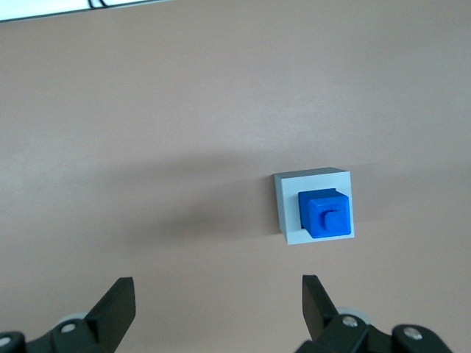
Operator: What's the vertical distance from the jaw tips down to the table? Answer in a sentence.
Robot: I'd estimate 30.4 cm.
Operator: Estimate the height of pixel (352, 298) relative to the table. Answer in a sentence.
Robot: Its height is 0.0 cm.
